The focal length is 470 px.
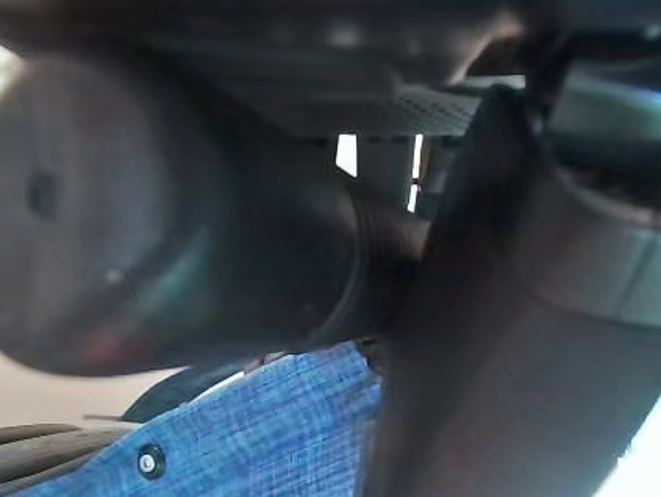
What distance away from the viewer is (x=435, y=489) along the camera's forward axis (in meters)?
0.07

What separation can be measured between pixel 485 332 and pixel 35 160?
0.05 m

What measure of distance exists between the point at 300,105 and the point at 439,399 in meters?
0.05

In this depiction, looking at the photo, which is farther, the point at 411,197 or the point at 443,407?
the point at 411,197

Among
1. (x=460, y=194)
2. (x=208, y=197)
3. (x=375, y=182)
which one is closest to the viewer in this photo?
(x=208, y=197)

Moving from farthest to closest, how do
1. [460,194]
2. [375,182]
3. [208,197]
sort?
[375,182], [460,194], [208,197]

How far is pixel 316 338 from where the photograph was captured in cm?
6.9

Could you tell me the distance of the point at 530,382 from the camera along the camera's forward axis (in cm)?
6.0

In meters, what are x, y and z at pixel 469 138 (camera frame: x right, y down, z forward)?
(0.019, -0.015, 0.065)

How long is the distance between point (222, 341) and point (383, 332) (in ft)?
0.11

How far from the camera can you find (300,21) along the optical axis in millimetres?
55

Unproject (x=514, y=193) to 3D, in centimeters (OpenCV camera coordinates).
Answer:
(2.2, -0.6, 5.6)

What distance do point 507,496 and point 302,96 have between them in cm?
6.5

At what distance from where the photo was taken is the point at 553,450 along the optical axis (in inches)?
2.47

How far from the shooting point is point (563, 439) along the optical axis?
2.44 inches

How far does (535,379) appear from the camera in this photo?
0.06m

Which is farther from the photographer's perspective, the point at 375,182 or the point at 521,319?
the point at 375,182

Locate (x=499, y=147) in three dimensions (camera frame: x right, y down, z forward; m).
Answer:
(0.021, -0.012, 0.059)

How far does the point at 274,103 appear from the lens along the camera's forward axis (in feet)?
0.22

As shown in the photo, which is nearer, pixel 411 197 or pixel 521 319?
pixel 521 319

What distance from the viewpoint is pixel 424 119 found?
8.4 centimetres
